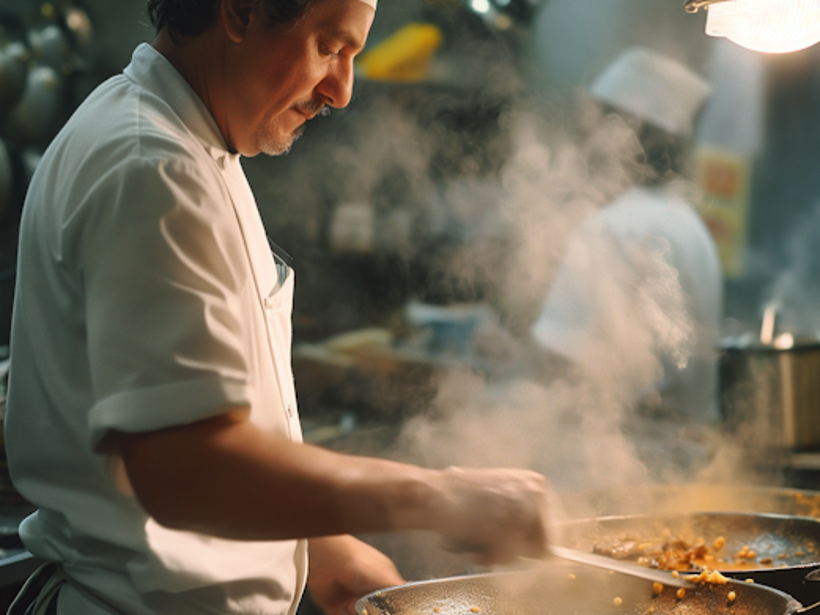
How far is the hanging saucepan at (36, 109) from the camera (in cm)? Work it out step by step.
Edges: (53, 68), (19, 145)
Real size ≈ 36.3 cm
Size in the image = √((53 − 19)² + (145 − 68)²) = 84 px
Focal length ≈ 1220 px
Depth = focal length × real size / size in the image = 1220 × 36.3 / 84 = 527.2 cm
